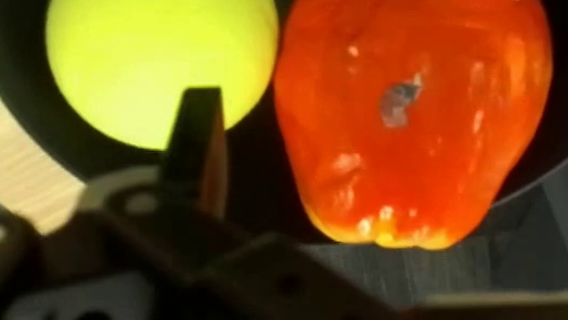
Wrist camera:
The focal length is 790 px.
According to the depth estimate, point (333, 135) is twenty-one centimetres from the camera.
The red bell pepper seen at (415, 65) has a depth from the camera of twenty centimetres.
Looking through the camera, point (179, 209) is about twelve centimetres away.
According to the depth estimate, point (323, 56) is twenty-one centimetres from the camera.
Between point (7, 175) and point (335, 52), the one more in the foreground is point (335, 52).
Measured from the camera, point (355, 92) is twenty-one centimetres away.
